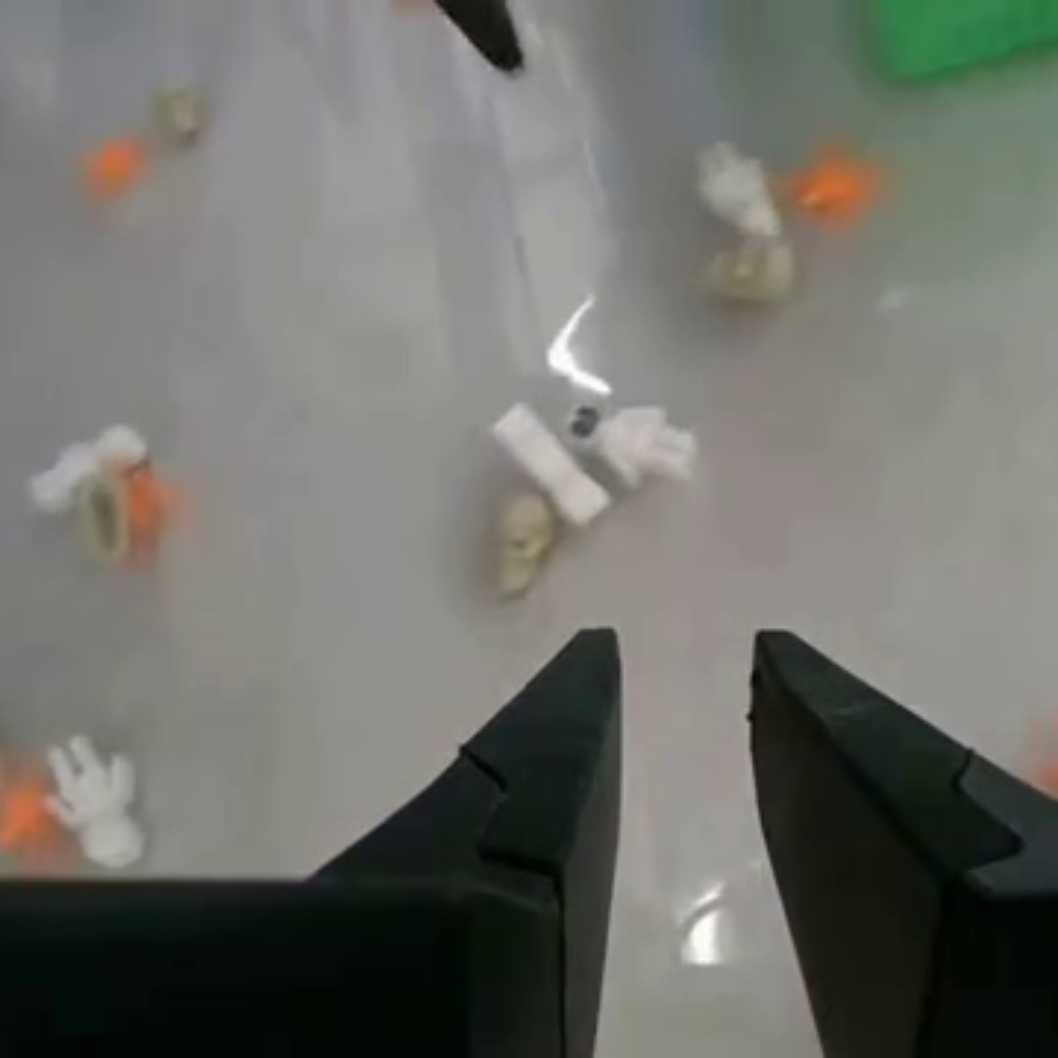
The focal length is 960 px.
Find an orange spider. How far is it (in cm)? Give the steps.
Location: (839, 186)
Edge pixels: (803, 171), (869, 204)
Size in the image = √((869 - 803)² + (204 - 171)²) = 74 px
Actual size ≈ 2.1 cm
Depth = focal length · actual size / size in the image = 960 · 2.1 / 74 = 27.2 cm
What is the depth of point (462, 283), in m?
0.285
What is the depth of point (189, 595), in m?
0.265
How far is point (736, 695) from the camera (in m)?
0.214
